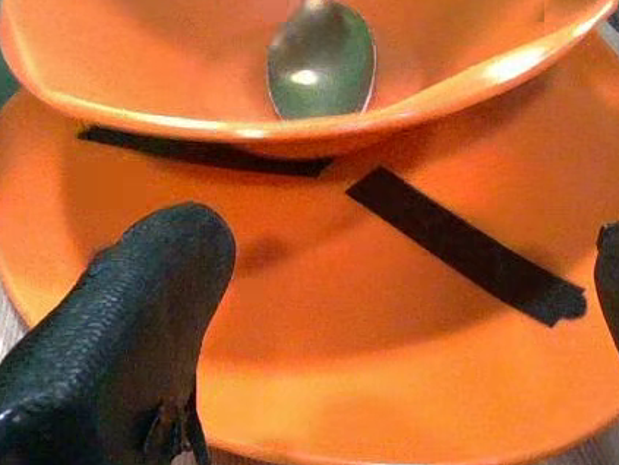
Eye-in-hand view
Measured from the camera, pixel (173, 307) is 7.9 cm away.
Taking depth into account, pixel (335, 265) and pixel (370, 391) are 4.0 cm apart.
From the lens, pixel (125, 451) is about 6.9 cm away.
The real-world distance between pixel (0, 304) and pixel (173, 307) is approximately 11.5 cm.
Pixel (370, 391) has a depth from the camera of 13.5 cm.
